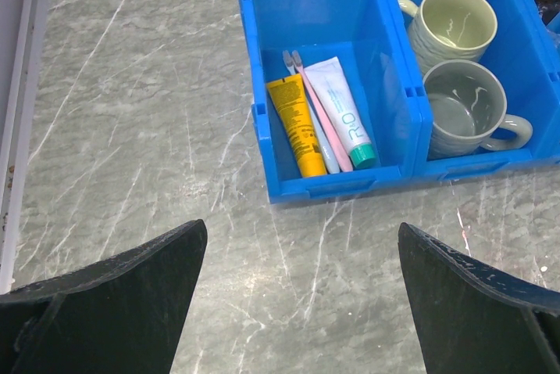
Does the toothbrush at column 328, row 152 appear on the right-hand side relative to the gripper? Reply YES or NO.
Answer: YES.
If the hand keeps moving straight where it points, how far until the fingertips are level with the toothbrush at column 328, row 152? Roughly is fine. Use a full sentence.
Answer: The remaining forward travel before the fingers are even with the toothbrush at column 328, row 152 is 210 mm.
I need to line up with the yellow tube at column 287, row 89. How far sideways? Roughly is fine. Use a full sentence.
Answer: Measured left/right from the fingertips, the yellow tube at column 287, row 89 sits 31 mm to the left.
From the camera, how far is the yellow tube at column 287, row 89? Roughly is fine. Use a full sentence.
Answer: The camera is separated from the yellow tube at column 287, row 89 by 423 mm.
